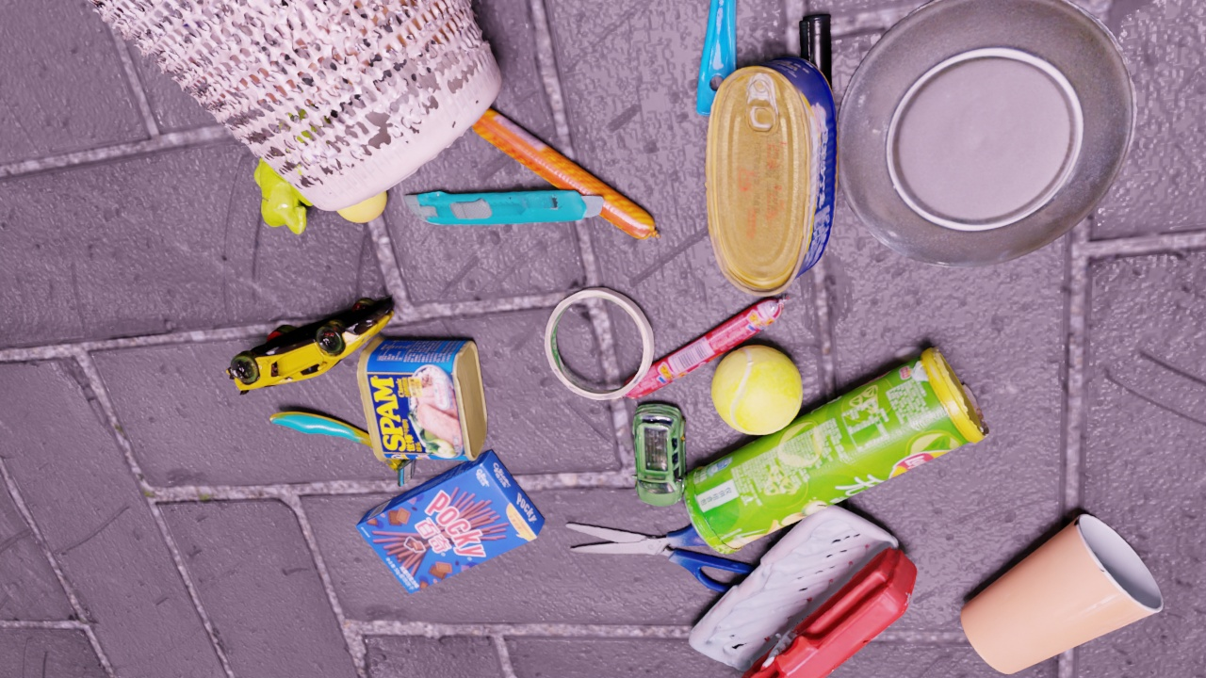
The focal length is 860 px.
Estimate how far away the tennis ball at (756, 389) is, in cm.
63.0
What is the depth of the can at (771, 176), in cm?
55.9
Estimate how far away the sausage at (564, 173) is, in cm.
61.7
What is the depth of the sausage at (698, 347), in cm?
65.2
